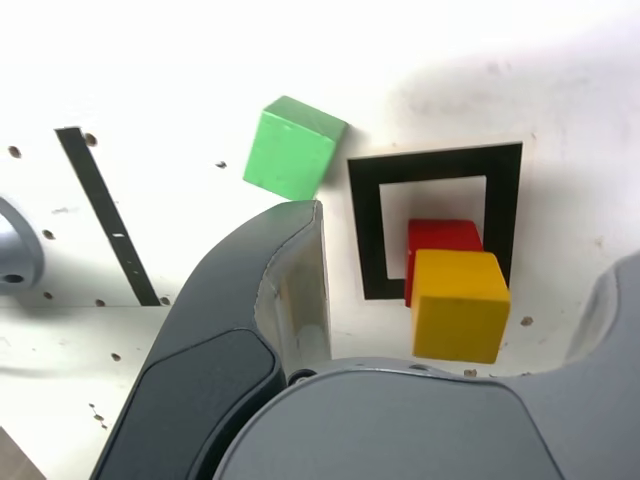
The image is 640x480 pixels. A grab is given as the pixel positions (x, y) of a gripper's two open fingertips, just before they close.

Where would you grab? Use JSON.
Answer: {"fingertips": [[389, 291], [513, 294]]}

